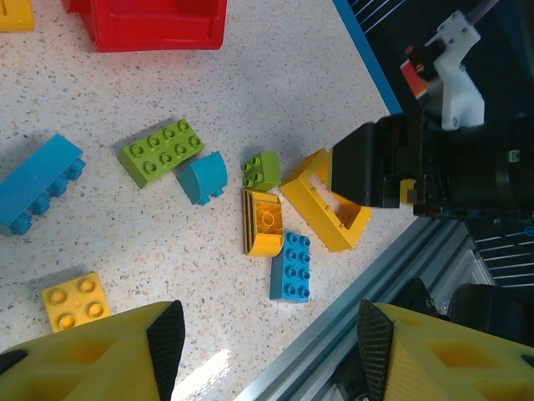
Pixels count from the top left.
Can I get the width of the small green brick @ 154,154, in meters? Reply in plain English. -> To fit around the small green brick @ 154,154, the fingers should spread 0.030 meters.
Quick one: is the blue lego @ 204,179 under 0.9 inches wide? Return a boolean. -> false
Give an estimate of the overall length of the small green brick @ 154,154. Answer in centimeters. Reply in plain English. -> Based on the photo, the length of the small green brick @ 154,154 is estimated at 6.5 centimeters.
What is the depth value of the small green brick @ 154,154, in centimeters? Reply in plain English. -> Measured from the camera, the small green brick @ 154,154 is 25.6 centimeters away.
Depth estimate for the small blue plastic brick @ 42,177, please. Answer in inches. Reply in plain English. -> From the lens, the small blue plastic brick @ 42,177 is about 7.7 inches away.
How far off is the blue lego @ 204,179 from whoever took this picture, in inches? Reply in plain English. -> Looking through the camera, the blue lego @ 204,179 is about 10.5 inches away.
